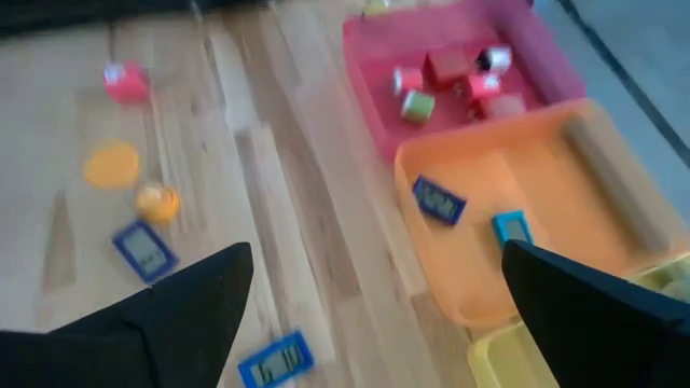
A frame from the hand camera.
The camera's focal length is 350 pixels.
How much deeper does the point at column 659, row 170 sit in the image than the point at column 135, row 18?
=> 39.1 in
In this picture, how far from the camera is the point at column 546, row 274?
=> 3.4 in
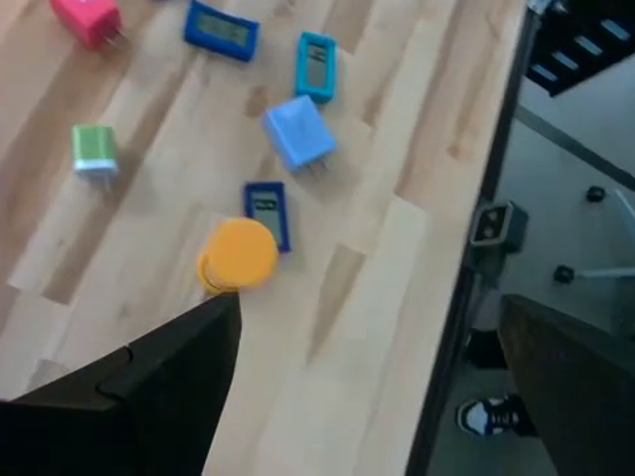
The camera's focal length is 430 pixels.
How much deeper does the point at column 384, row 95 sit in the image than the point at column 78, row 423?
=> 15.6 in
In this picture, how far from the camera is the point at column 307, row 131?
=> 15.0 in
